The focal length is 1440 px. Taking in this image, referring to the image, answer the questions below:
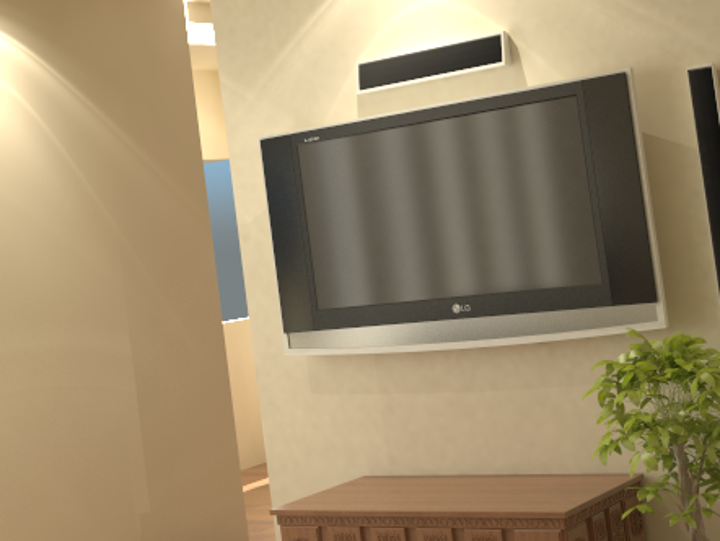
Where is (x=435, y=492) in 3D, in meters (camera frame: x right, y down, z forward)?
(0.23, 0.68, 4.50)

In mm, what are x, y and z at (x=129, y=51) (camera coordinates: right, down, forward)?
(-993, -943, 6134)

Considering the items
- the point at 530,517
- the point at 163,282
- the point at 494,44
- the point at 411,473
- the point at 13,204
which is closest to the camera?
the point at 530,517

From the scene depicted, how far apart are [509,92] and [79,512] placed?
2477 millimetres

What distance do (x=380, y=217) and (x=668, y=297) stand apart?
96 centimetres

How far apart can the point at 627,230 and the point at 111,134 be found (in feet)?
8.39

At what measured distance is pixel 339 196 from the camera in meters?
4.81

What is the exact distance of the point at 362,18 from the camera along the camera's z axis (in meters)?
4.83

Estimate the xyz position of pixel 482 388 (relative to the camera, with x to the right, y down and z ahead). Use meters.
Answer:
(0.39, 0.38, 4.70)

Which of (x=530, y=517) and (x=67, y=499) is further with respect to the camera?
(x=67, y=499)

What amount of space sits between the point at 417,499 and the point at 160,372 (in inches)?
78.6

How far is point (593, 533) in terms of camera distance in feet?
13.6

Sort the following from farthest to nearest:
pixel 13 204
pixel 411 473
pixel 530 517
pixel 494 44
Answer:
pixel 13 204, pixel 411 473, pixel 494 44, pixel 530 517

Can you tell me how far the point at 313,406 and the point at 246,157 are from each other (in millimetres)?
913

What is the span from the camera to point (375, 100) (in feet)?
15.9

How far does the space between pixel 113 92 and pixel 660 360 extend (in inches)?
115

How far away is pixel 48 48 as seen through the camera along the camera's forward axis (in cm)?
573

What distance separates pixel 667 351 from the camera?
4026 mm

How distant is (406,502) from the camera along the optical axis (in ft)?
14.4

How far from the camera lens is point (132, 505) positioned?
233 inches

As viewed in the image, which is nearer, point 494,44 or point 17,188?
point 494,44

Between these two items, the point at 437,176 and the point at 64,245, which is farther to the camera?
the point at 64,245

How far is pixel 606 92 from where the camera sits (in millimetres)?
4256
